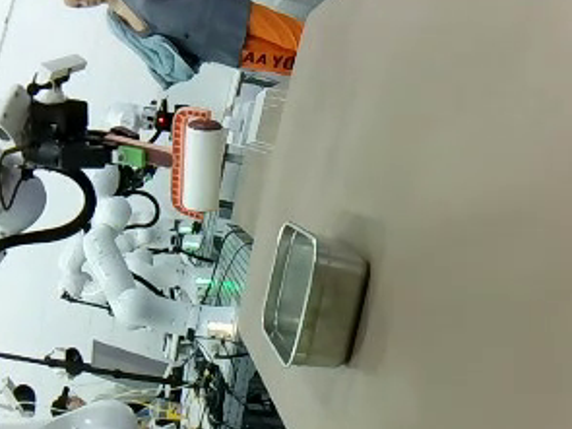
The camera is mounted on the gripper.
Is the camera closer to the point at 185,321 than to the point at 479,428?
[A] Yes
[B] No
[B] No
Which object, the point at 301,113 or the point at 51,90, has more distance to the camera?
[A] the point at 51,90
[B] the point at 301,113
[B] the point at 301,113
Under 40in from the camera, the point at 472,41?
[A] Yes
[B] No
[A] Yes
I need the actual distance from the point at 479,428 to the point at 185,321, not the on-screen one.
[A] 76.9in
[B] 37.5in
[A] 76.9in
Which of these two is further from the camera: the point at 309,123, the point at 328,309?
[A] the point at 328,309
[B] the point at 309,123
[B] the point at 309,123
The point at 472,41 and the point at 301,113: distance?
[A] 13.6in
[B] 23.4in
[B] 23.4in
